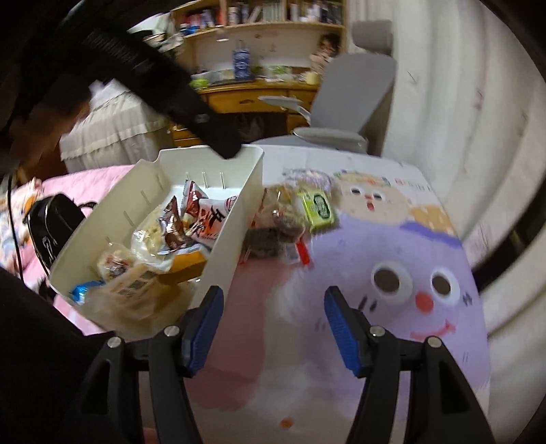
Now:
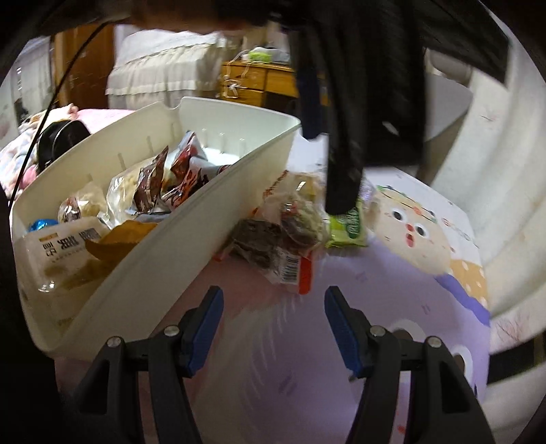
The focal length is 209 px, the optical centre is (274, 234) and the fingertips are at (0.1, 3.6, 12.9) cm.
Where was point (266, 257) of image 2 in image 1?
[274, 250]
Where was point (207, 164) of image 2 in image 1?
[213, 201]
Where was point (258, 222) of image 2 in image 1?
[260, 229]
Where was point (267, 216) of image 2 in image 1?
[265, 224]
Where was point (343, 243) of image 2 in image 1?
[320, 225]
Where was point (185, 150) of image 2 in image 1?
[190, 195]
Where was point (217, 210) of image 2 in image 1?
[236, 229]
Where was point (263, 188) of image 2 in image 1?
[257, 206]
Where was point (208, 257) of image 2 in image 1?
[235, 264]
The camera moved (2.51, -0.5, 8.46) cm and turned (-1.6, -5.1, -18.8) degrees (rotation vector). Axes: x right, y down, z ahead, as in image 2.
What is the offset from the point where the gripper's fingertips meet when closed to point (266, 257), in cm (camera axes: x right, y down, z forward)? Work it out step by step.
Same point in image 1: (274, 250)
Lens distortion: small
With the camera's turn undone = (274, 250) rotated by (1.6, 5.1, 18.8) degrees = (288, 246)
Shift in x = 288 - 266 = 22 px
Pixels from centre = 288 - 274 = 14 px
Depth = (focal length * move right - pixels from centre * move ahead) / shift = (209 * 2.51 - 14 * 8.46) / 22 = (524.59 - 118.44) / 22 = 406.15 / 22 = 18.5 cm
Right of the camera = (x - centre x) * depth / focal length = (266 - 274) * 18.5 / 209 = -0.7 cm
Down from the camera = (y - centre y) * depth / focal length = (257 - 234) * 18.5 / 209 = 2.0 cm
From the fingertips = (right, down, depth) - fingertips = (-0.7, 2.0, 18.5) - (0.1, 3.6, 12.9) = (-0.8, -1.6, 5.6) cm
Would closing now pinch that exact spot? no
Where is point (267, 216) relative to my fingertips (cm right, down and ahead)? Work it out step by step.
Same point in image 1: (265, 224)
Lens distortion: small
With the camera's turn undone = (265, 224) rotated by (1.6, 5.1, 18.8) degrees = (288, 219)
Shift in x = 288 - 267 = 21 px
Pixels from centre = 288 - 274 = 14 px
Depth = (focal length * move right - pixels from centre * move ahead) / shift = (209 * 2.51 - 14 * 8.46) / 21 = (524.59 - 118.44) / 21 = 406.15 / 21 = 19.3 cm
Right of the camera = (x - centre x) * depth / focal length = (267 - 274) * 19.3 / 209 = -0.6 cm
Down from the camera = (y - centre y) * depth / focal length = (216 - 234) * 19.3 / 209 = -1.7 cm
From the fingertips = (right, down, depth) - fingertips = (-0.6, -1.7, 19.3) - (0.1, 3.6, 12.9) = (-0.7, -5.3, 6.4) cm
Would closing now pinch that exact spot? no
